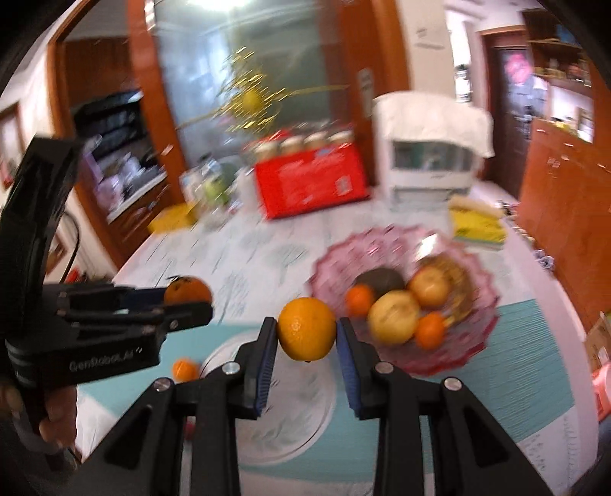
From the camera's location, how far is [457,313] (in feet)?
0.856

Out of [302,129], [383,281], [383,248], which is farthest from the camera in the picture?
[302,129]

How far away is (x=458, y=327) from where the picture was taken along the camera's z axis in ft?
0.856

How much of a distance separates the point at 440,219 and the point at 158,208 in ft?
6.079

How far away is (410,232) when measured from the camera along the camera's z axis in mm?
386

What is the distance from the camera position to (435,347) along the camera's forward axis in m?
0.240

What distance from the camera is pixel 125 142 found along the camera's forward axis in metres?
1.495

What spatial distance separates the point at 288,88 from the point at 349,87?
0.186 metres

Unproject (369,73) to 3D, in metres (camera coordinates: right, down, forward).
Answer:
(0.181, -0.541, 0.484)

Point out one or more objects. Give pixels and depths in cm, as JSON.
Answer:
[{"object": "plate", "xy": [283, 431], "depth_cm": 22.9}, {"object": "small orange", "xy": [185, 369], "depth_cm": 27.6}]

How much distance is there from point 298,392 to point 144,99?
1003 millimetres

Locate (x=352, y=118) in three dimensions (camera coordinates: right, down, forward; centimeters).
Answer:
(13.8, -43.2, 59.2)

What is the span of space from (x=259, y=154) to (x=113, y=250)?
1.206 meters

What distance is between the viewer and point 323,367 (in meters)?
0.292

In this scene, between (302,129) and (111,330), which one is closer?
(111,330)

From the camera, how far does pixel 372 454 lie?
19.0 centimetres

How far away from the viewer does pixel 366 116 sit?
57.8cm

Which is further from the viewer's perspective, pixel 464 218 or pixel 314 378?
pixel 464 218
